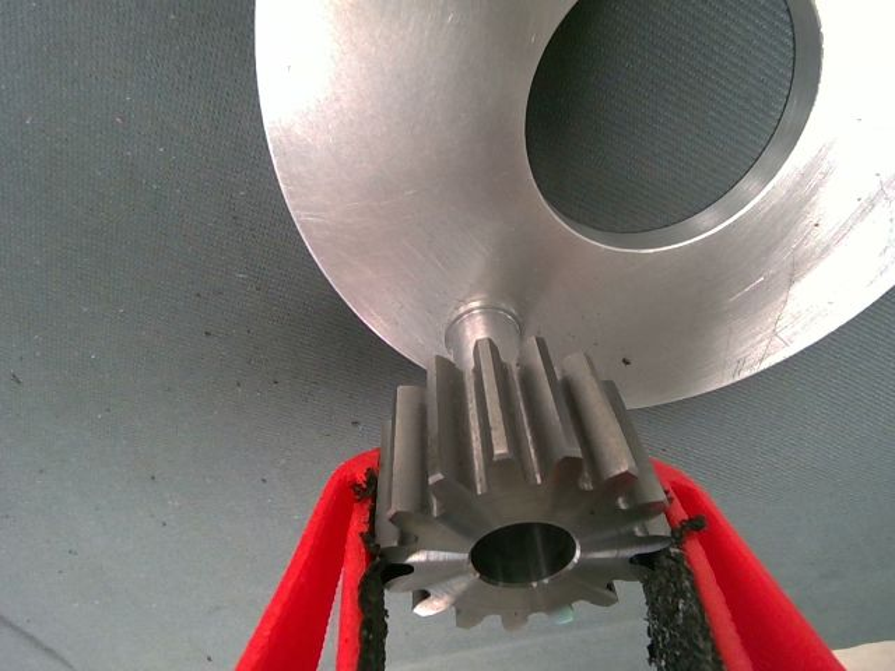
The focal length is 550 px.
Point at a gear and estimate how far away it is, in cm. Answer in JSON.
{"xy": [520, 502], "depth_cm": 7.1}
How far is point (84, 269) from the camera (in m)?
0.11
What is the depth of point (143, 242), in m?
0.10
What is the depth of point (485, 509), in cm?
7.1
